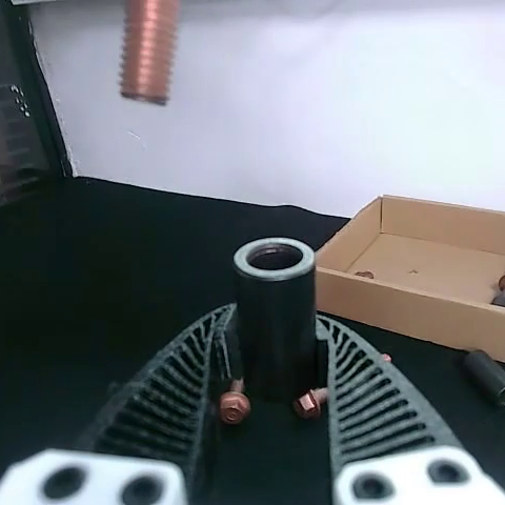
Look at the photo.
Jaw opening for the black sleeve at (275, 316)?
1.9 centimeters.
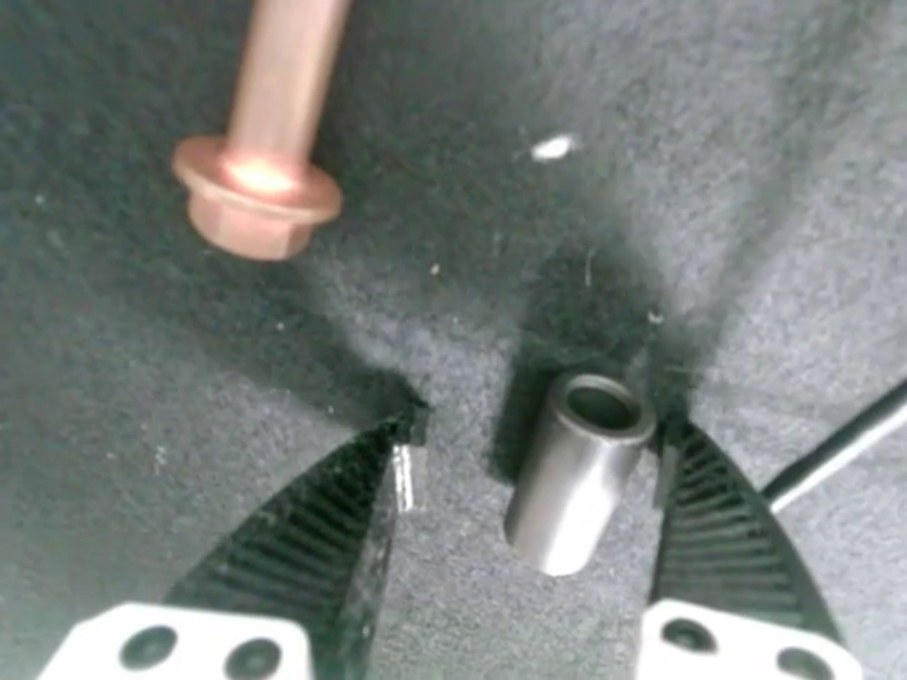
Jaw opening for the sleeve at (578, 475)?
2.0 centimeters.
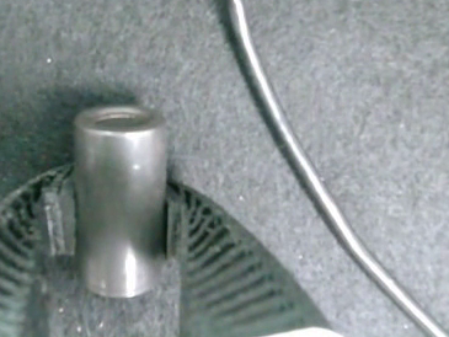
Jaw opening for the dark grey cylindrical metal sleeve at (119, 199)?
1.8 centimeters.
